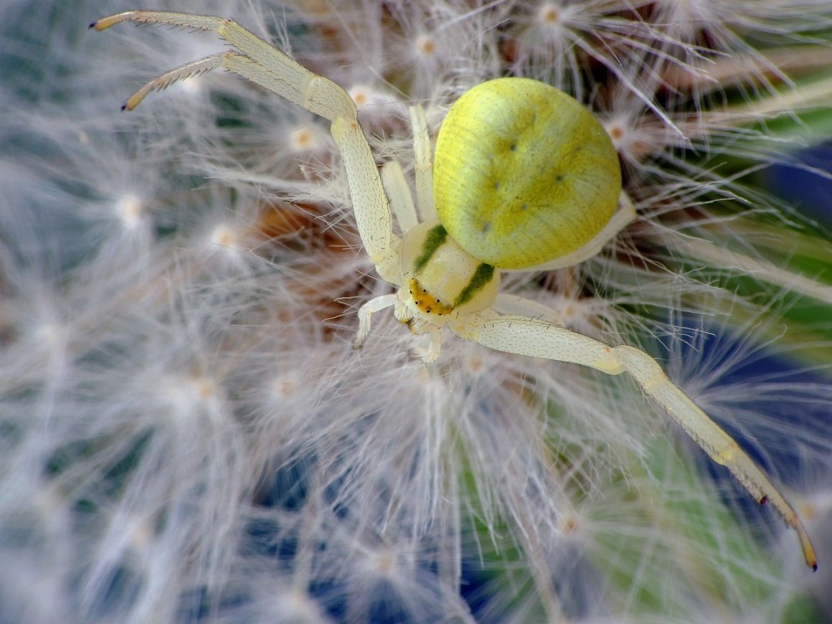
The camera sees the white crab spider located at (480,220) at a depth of 3.4 cm.
